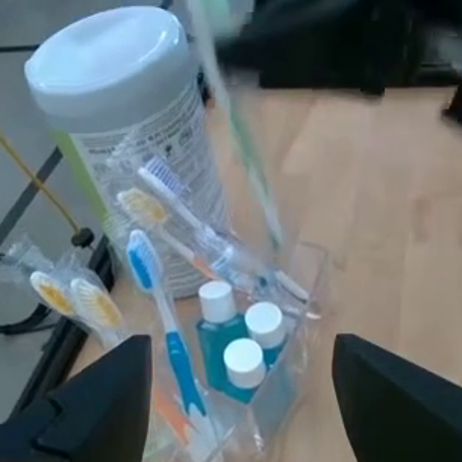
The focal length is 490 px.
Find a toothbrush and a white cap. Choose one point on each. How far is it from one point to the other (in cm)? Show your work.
Toothbrush: at (141, 206), depth ≈ 29.0 cm
White cap: at (243, 352), depth ≈ 28.2 cm
Gap across the image ≈ 10.3 cm
Depth gap = 29.0 - 28.2 = 0.8 cm
Straight-line distance = √(gap across the image² + depth gap²) = √(10.3² + 0.8²) = 10.3 cm
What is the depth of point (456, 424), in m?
0.065
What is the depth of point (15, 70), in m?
2.764
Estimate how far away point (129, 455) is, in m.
0.086
